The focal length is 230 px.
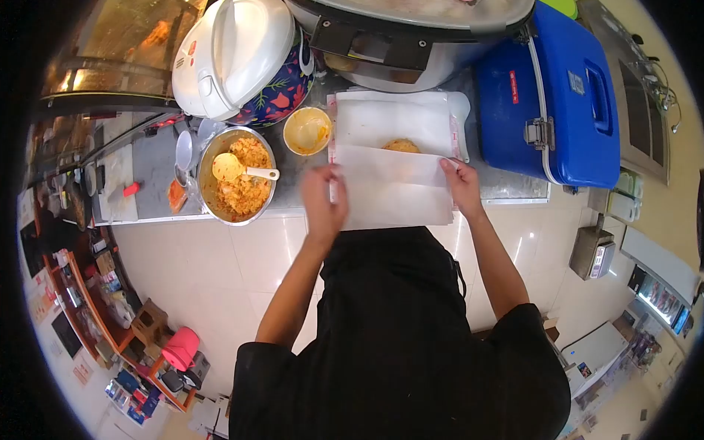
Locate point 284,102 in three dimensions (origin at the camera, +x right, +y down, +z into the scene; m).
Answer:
(-0.133, -0.223, 0.384)

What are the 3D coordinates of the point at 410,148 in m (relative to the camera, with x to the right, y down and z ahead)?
(0.117, -0.146, 0.436)

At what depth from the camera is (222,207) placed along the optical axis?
481 mm

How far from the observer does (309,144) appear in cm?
47.1

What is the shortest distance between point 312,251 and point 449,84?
480 mm

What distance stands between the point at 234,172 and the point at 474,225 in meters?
0.538

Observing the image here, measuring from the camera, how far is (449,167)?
0.416 metres

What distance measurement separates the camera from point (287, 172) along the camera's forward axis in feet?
1.698

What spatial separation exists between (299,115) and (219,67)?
21.8 cm

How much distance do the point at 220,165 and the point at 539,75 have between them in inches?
25.64

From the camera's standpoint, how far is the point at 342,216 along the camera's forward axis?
1.302ft

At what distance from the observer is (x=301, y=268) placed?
0.384 meters

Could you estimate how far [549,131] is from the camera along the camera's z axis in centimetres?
20.9

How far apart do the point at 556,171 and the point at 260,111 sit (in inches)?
19.39

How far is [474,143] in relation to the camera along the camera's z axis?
0.470 m

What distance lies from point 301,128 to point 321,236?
23.8 cm

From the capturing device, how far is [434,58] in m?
0.318

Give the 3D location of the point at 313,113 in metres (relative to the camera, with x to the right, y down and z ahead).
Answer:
(-0.086, -0.230, 0.456)
